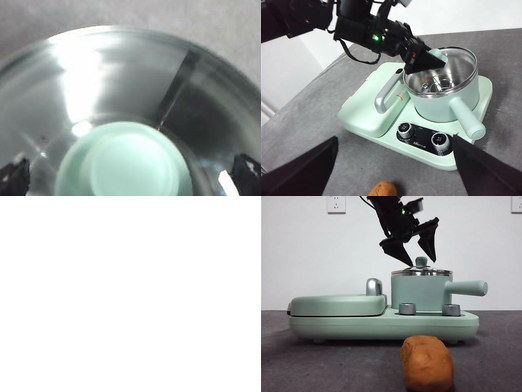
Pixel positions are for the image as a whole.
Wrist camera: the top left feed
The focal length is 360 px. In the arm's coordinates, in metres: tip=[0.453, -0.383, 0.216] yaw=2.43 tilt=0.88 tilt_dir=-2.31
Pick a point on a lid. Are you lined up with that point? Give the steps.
Lid: pixel (124, 189)
Where the gripper would land if it went straight down: (135, 167)
Gap right in the picture ~ -0.003 m
Gap up in the picture ~ -0.010 m
Picture right, in the arm's axes = (cos(yaw), sin(yaw)) = (cos(2.43), sin(2.43)) = (-0.757, 0.653)
Picture up, in the arm's axes = (-sin(yaw), cos(yaw)) = (-0.653, -0.757)
Move = gap right * picture right + gap up * picture up = -0.003 * (-0.757, 0.653) + (-0.010) * (-0.653, -0.757) = (0.009, 0.006) m
New position = tip + move = (0.453, -0.383) + (0.009, 0.006) = (0.462, -0.377) m
Length of the move = sqrt(0.009**2 + 0.006**2) = 0.011 m
Lined up (within 0.02 m)? 0.011 < 0.02, so yes
